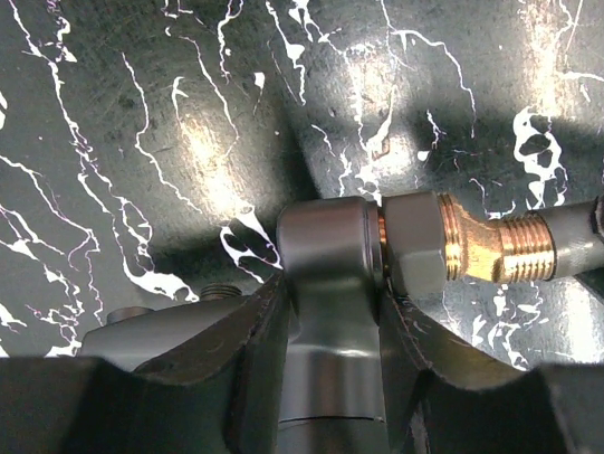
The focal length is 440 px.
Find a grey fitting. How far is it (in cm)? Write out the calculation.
Location: (412, 215)
Opposite edges: (411, 194), (420, 295)
Apparent size = sqrt((420 - 411)**2 + (295 - 194)**2) = 101 px
Physical size ~ 2.8 cm
Distance from the camera = focal length * physical size / apparent size = 440 * 2.8 / 101 = 12.2 cm
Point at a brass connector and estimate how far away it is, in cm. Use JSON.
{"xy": [507, 251], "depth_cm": 12.1}
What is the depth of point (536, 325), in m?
0.280
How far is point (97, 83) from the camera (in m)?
0.197
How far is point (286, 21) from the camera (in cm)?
19.6
